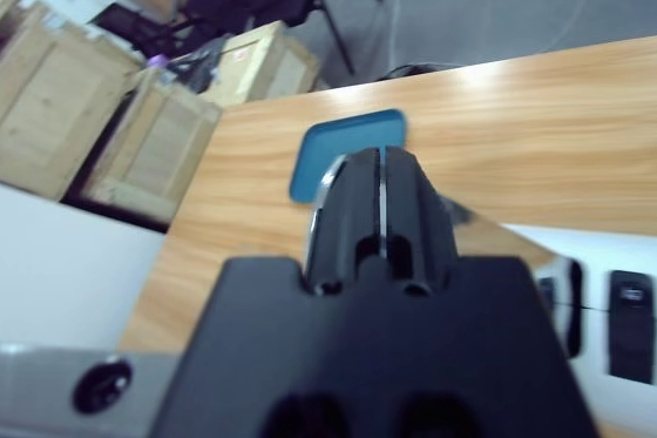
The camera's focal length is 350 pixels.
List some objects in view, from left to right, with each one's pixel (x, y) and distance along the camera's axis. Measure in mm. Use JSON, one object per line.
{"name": "black chair", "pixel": [146, 35], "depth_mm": 2304}
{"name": "wooden crate", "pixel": [153, 154], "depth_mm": 1064}
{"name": "wooden crate", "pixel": [264, 62], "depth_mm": 1358}
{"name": "blue tray", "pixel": [323, 142], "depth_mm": 678}

